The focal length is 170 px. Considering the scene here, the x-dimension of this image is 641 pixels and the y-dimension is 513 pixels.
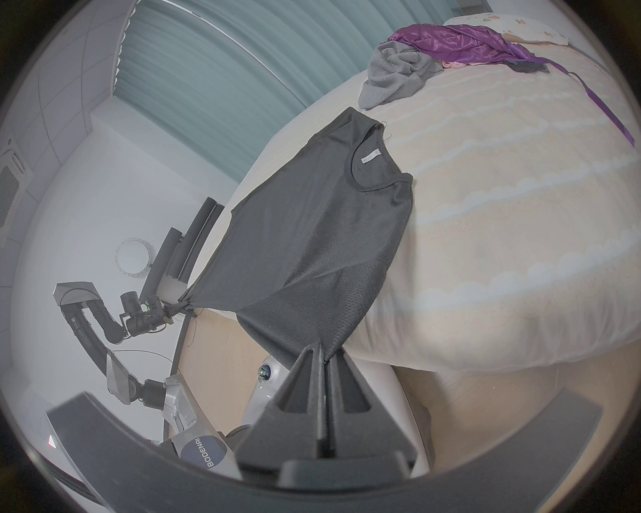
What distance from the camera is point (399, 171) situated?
0.624ft

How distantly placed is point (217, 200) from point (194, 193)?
1.183 ft

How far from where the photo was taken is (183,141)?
5.659ft

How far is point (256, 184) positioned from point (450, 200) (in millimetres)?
703

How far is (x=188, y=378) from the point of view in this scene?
1.479 meters

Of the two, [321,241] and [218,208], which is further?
[218,208]

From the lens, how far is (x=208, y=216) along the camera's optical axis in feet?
6.878

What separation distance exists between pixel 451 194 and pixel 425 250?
65 millimetres

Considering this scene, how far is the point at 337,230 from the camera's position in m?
0.199

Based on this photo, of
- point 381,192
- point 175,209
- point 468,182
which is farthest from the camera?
point 175,209

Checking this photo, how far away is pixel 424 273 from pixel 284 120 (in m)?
1.995

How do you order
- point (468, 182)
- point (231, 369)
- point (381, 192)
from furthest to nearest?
1. point (231, 369)
2. point (381, 192)
3. point (468, 182)

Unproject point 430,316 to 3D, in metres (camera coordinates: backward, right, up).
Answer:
(-0.115, 0.084, -0.045)

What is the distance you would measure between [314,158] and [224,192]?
252.4cm

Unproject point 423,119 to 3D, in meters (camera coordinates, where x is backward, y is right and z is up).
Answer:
(-0.202, 0.162, 0.215)

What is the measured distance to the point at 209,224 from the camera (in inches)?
82.66

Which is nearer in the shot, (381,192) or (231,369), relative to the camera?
(381,192)

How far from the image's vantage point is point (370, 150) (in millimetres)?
250

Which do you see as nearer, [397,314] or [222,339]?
[397,314]

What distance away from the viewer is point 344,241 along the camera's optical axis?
0.183m

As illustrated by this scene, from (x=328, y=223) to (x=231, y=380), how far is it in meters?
1.418

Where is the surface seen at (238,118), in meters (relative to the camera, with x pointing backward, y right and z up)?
(-1.489, -0.905, 1.530)

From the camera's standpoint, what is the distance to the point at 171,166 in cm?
172.2
